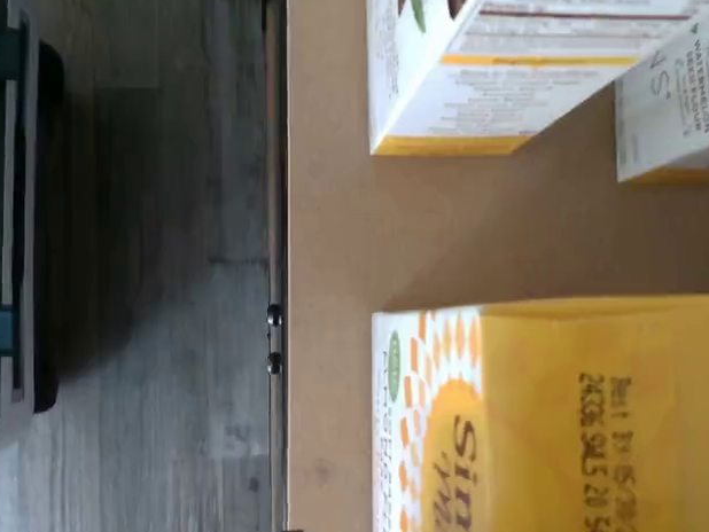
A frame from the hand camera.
In this photo, of the surface at <532, 234> and the surface at <684, 490>, the more distant one is the surface at <532, 234>.
The real-world distance between the surface at <262, 100> and the surface at <373, 470> is approximately 0.819 m.
Measured in 3D, the distance from the surface at <308, 279> to the surface at <532, 234> is 0.086 m.
Seen from the camera, the surface at <262, 100> lies at a depth of 0.987 m.
As far as I can tell, the surface at <308, 279> is 0.245 m from the camera.
The nearer to the camera, of the surface at <378, 393> and the surface at <107, 304>, is the surface at <378, 393>.
The 3D distance between the surface at <107, 304> and the surface at <684, 490> comes to 0.902 m.
